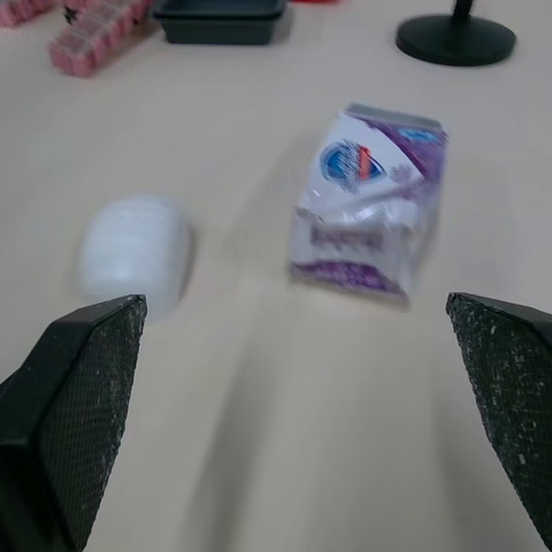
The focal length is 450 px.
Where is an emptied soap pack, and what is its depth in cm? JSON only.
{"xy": [368, 204], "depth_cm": 18.0}
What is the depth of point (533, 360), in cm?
7.3
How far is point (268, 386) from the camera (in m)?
0.17
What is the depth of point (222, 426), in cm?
15.9
